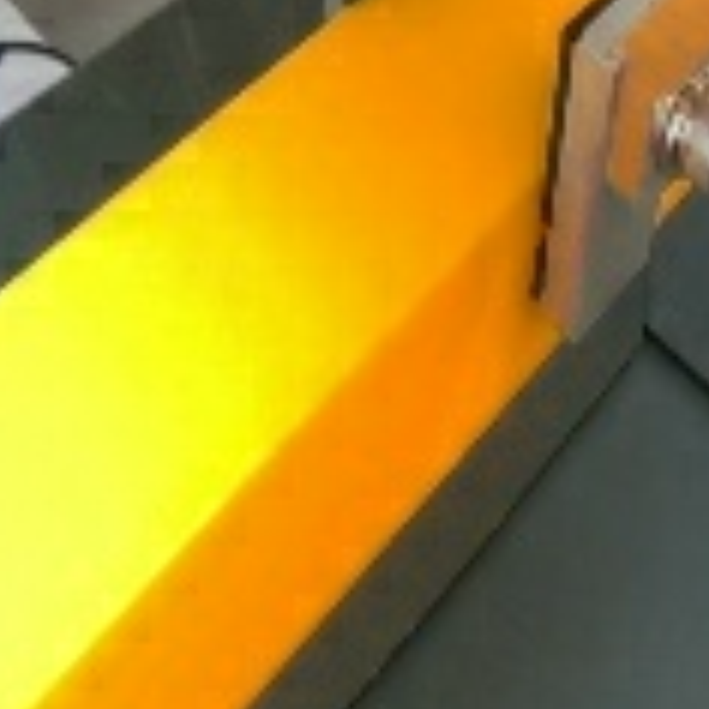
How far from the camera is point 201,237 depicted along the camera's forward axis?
0.130 meters

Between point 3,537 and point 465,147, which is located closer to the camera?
point 3,537

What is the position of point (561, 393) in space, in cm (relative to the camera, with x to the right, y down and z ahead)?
(9.4, 1.3, 42.1)

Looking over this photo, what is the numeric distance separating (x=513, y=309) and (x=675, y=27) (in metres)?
0.043

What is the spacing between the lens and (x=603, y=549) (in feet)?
1.331

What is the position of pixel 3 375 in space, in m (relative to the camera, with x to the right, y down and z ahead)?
(-0.044, 0.002, 0.122)

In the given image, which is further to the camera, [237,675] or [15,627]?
[237,675]

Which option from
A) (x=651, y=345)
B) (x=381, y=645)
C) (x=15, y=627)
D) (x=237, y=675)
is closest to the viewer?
(x=15, y=627)

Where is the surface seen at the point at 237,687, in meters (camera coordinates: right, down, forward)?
(-0.016, 0.035, 0.134)

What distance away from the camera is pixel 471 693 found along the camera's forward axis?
0.380m

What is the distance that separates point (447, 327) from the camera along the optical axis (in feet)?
0.434

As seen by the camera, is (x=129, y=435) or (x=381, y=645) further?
(x=381, y=645)

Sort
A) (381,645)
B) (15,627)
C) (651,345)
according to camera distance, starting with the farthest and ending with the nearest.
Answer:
1. (651,345)
2. (381,645)
3. (15,627)

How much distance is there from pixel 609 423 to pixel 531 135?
0.317 metres

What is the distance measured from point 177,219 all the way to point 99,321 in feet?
0.051

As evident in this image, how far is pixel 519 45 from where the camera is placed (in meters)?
0.146

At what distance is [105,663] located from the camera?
109 millimetres

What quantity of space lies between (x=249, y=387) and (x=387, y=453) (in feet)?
0.084

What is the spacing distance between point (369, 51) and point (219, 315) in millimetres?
43

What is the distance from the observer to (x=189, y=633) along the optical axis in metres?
0.119

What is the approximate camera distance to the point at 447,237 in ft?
0.422

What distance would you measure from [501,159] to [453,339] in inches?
0.81

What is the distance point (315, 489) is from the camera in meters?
0.125
